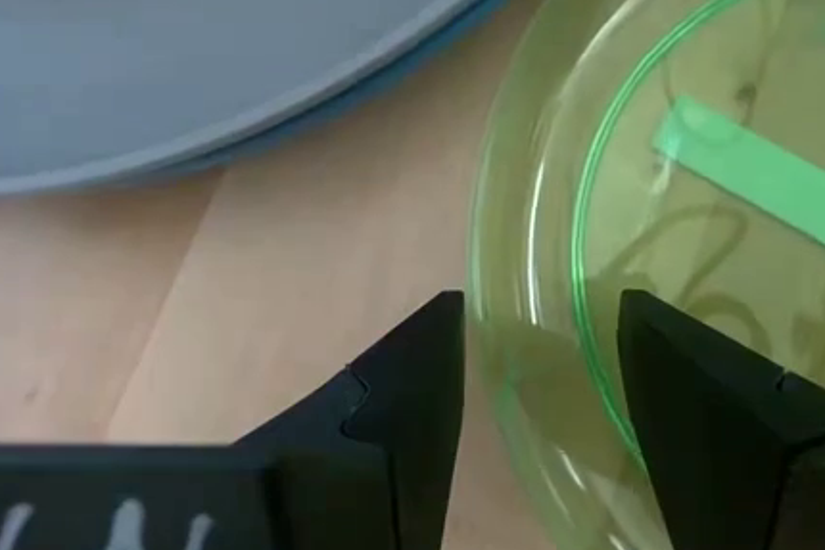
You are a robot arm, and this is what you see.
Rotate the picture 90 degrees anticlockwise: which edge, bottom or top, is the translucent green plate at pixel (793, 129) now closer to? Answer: top
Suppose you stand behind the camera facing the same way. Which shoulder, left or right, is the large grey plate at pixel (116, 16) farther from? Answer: right
